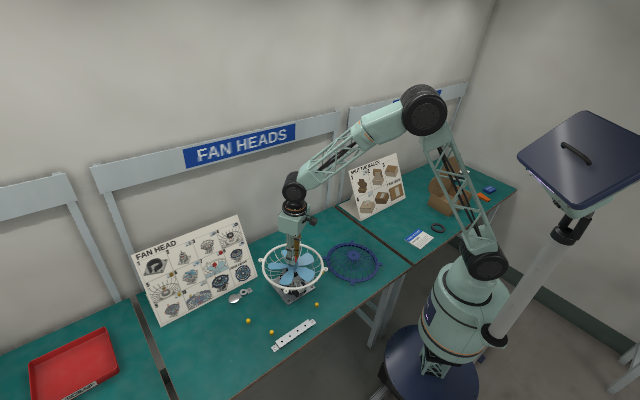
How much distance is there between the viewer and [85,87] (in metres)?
0.871

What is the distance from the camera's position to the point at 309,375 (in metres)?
1.831

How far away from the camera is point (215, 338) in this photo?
1.164 meters

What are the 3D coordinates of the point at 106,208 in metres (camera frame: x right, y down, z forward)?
(-0.733, 0.029, 1.068)

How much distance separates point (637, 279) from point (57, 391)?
9.522 feet

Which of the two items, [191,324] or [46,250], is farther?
[191,324]

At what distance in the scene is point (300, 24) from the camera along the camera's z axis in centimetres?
119.7

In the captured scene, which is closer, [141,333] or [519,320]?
[141,333]

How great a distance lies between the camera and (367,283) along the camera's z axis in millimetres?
1430

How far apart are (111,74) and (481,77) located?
2.227 m

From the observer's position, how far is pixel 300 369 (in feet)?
6.086

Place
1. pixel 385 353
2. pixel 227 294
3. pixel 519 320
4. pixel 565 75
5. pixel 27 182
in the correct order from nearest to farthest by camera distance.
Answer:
pixel 27 182 → pixel 227 294 → pixel 385 353 → pixel 565 75 → pixel 519 320

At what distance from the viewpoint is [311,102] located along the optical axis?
4.660 ft

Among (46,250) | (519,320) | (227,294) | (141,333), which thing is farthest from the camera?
(519,320)

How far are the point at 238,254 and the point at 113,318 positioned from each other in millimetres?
517

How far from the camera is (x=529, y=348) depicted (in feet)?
6.804

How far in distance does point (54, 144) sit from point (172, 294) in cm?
63.9

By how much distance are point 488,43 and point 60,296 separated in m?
2.676

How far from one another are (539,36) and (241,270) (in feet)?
7.111

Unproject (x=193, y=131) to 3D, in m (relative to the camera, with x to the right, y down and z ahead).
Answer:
(-0.461, -0.249, 1.132)

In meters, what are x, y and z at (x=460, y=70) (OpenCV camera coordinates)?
(0.959, -0.884, 2.123)

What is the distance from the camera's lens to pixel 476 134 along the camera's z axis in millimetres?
2349

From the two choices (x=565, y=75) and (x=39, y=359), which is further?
(x=565, y=75)
